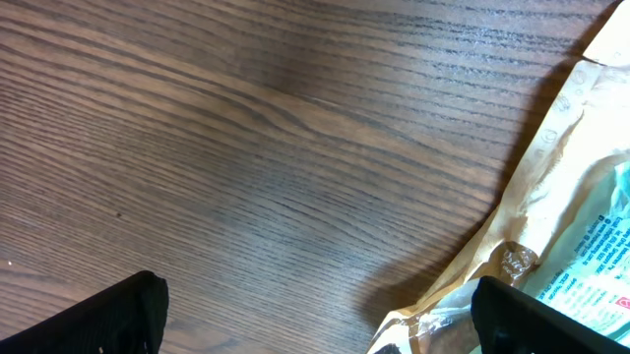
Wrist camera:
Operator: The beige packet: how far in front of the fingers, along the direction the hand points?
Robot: approximately 0.049 m
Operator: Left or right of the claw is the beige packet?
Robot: right
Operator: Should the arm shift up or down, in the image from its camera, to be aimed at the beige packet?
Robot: up
